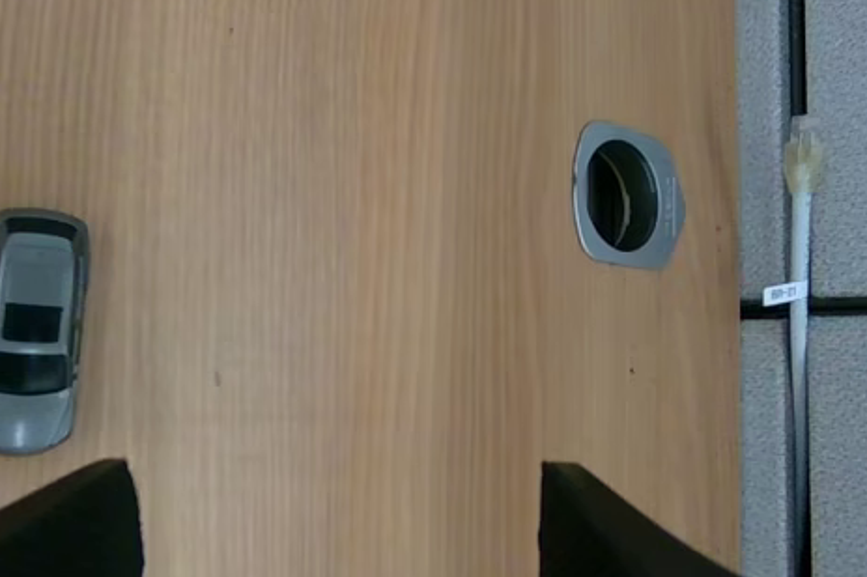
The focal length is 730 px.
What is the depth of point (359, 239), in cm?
27.8
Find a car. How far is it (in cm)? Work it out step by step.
Pixel: (27, 329)
Edge pixels: (16, 455), (40, 209)
Size in pixels = √((40 − 16)² + (455 − 209)²) = 247 px
Real size ≈ 6.8 cm
Distance from the camera = focal length × real size ÷ size in pixels = 730 × 6.8 ÷ 247 = 20.1 cm
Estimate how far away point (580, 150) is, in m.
0.351
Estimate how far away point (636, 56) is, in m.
0.381
